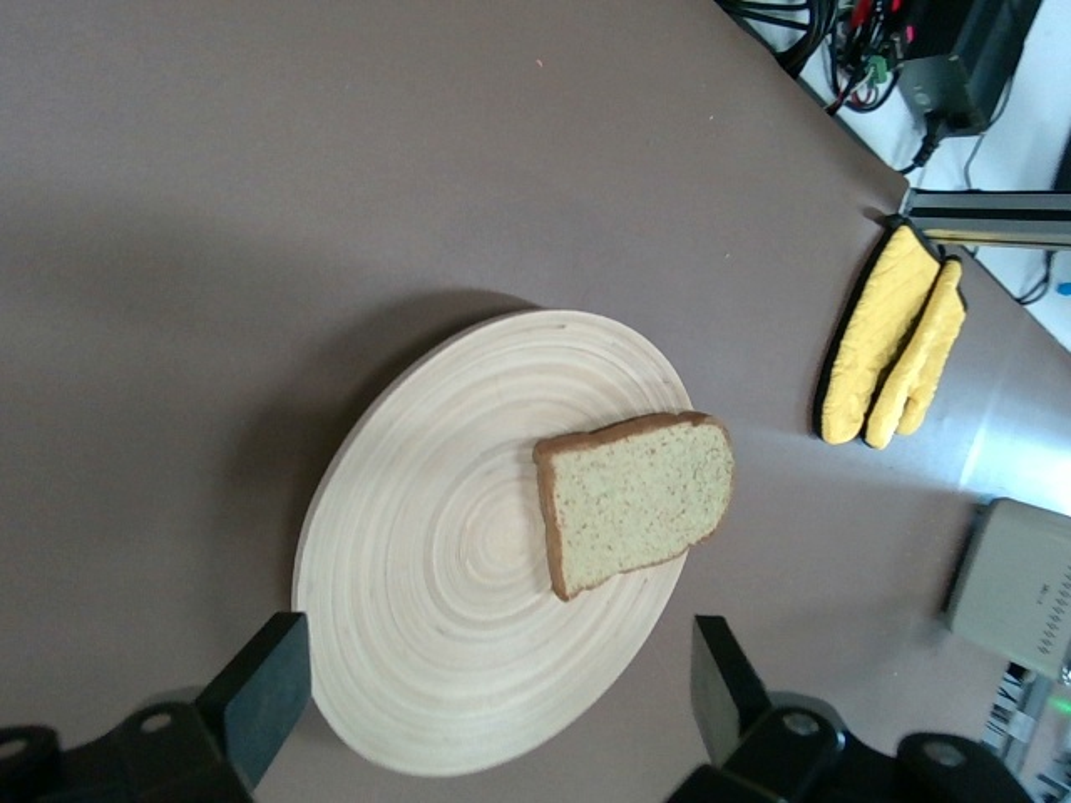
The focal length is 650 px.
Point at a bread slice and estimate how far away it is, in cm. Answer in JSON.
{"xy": [633, 492], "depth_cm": 44.5}
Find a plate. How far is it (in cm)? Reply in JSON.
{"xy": [452, 661], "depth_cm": 42.0}
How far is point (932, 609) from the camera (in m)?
1.069
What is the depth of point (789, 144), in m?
0.529
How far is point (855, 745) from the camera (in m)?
0.106
